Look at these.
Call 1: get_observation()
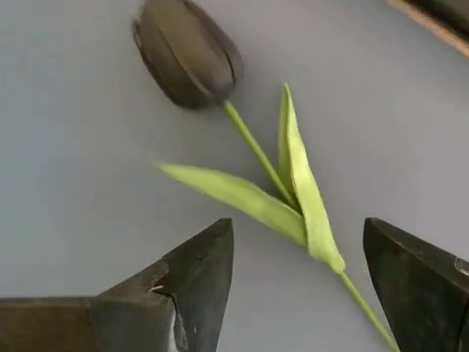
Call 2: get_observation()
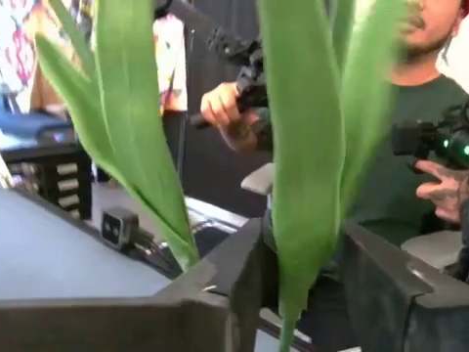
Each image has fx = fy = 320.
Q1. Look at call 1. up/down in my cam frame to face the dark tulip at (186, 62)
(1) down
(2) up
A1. (2)

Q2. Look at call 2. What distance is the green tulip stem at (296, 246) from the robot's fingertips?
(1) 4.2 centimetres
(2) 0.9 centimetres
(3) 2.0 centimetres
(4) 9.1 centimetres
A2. (3)

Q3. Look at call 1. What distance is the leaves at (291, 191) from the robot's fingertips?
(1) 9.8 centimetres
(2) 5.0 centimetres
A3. (2)

